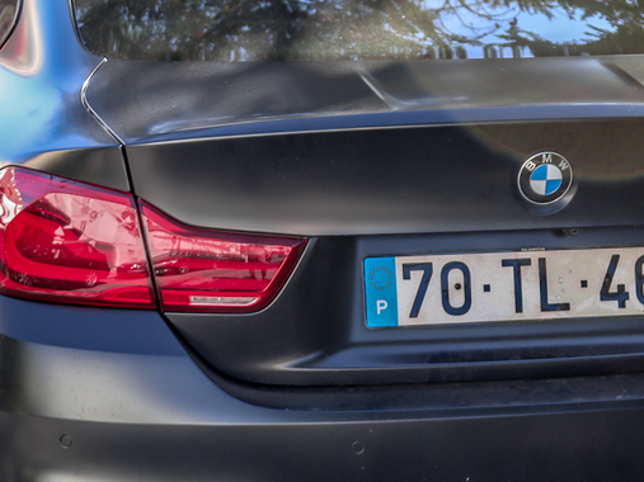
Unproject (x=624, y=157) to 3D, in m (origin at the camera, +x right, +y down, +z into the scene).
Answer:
(0.50, -0.14, 2.71)

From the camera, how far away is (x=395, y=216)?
2.65m

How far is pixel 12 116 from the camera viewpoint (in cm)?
301

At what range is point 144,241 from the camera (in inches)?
105

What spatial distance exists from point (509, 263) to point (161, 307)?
57cm

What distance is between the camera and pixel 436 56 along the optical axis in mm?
3051

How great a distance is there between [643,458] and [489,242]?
442mm

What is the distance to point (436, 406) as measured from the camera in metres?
2.67

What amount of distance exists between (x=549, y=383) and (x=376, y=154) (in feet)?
1.59

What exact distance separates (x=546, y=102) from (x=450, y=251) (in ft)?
1.03

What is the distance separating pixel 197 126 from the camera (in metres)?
2.69

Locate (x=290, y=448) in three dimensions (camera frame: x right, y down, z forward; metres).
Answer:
(-0.05, 0.33, 2.64)

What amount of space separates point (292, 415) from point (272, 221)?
1.03 feet

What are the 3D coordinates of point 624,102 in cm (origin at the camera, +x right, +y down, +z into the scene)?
(51, -24, 279)

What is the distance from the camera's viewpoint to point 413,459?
2.65m

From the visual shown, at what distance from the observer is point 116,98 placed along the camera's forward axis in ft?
9.38

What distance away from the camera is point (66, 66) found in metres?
3.04

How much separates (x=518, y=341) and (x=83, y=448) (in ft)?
2.41
